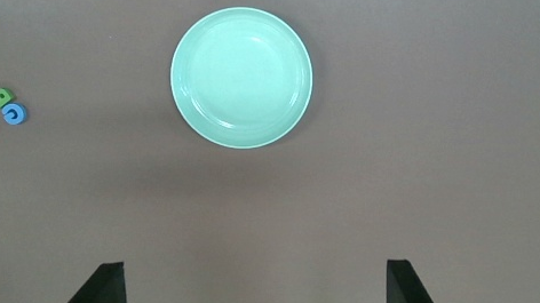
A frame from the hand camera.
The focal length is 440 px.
Input: Give me the width of the green plate, please.
Output: ~19.6 cm
Input: How much distance separates the camera from the green plate?
Output: ~63.6 cm
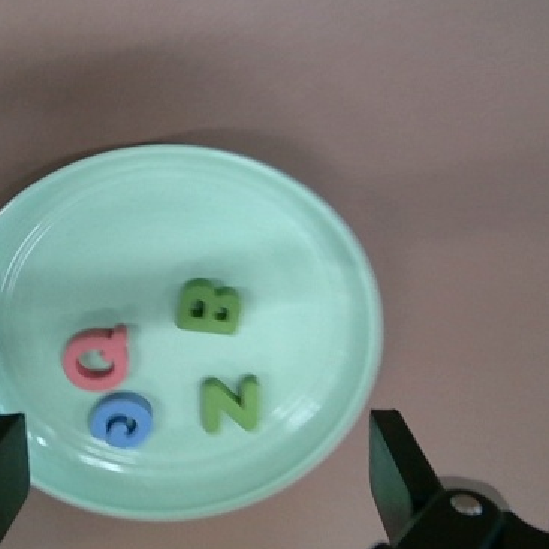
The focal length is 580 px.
Input: Give me the width of the blue blob, please.
Output: ~3.1 cm
Input: How much distance separates the camera from the green plate?
Output: ~27.0 cm
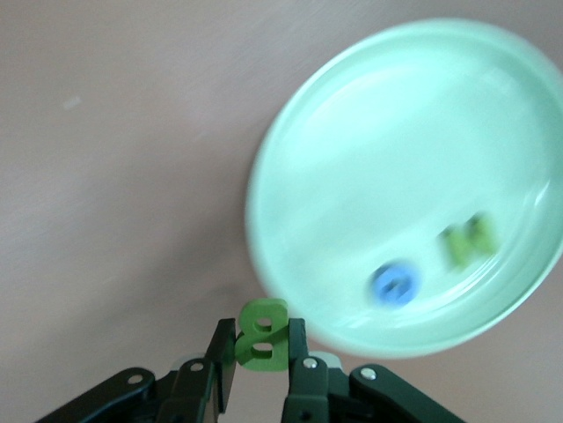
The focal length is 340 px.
Input: How much distance separates the camera from the green plate?
Output: ~20.7 cm
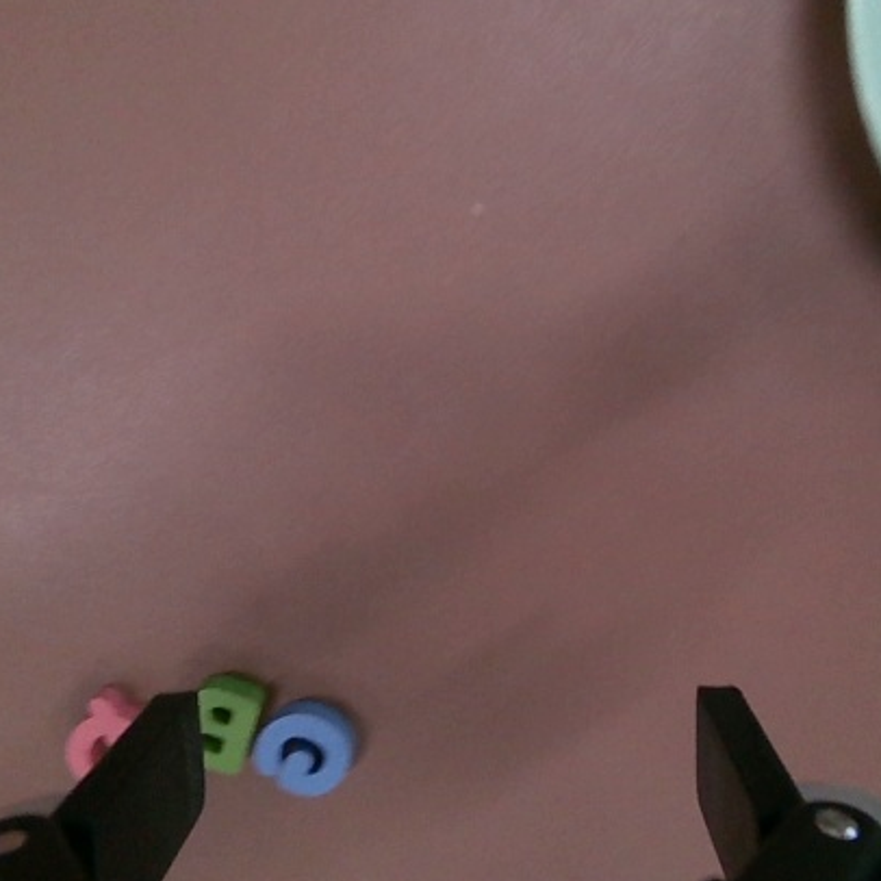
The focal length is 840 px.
Input: How much distance separates the camera from the blue blob?
Output: ~28.2 cm
